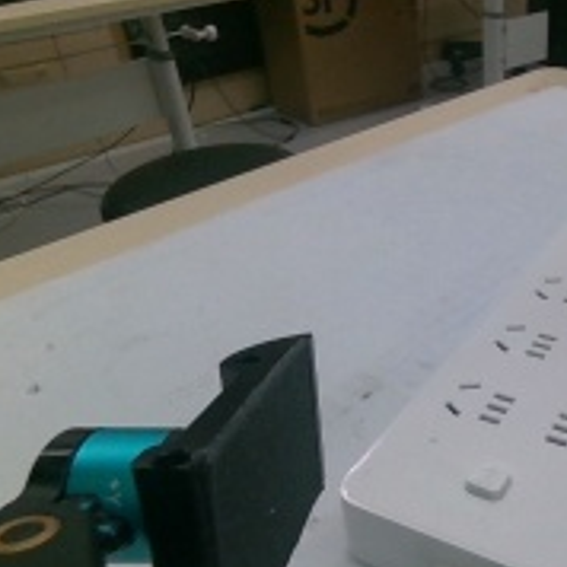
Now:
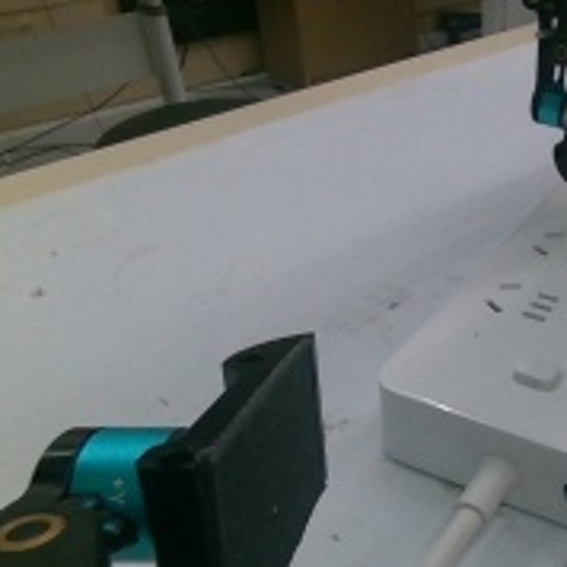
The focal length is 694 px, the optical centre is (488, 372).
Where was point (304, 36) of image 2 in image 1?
[309, 74]
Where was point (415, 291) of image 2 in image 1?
[388, 379]
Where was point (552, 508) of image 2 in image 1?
out of view
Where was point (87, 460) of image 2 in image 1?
on the gripper
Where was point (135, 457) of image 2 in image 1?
on the gripper
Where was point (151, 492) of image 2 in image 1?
on the gripper
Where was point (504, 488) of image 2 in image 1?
out of view
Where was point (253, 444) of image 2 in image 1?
on the gripper
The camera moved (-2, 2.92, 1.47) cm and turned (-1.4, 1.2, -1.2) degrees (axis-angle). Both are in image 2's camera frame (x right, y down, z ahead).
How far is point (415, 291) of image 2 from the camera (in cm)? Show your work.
Same point in image 1: (388, 379)
Lens distortion: small
Without the rotation = (388, 379) rotated by (1.4, -1.2, 1.2) degrees = (373, 360)
Parallax in y = 360 − 291 = 69 px
Pixels from centre = 360 − 372 = -12 px
Depth = (focal length × move down − pixels from centre × move ahead) / parallax = (694 × 2.92 − (-12) × 1.47) / 69 = (2026.48 − (-17.64)) / 69 = 2044.12 / 69 = 29.6 cm
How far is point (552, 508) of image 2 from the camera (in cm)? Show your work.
Same point in image 1: out of view, so can't triangulate
Depth ≈ 19.6 cm
